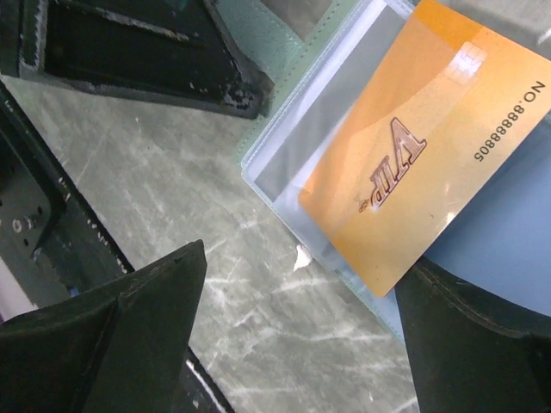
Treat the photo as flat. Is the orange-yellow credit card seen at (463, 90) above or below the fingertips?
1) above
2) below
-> 1)
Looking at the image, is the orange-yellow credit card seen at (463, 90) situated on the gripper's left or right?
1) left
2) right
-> 2)
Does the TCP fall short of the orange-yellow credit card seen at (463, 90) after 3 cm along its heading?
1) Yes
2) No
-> 2)
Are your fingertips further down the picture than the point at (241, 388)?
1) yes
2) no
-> 2)
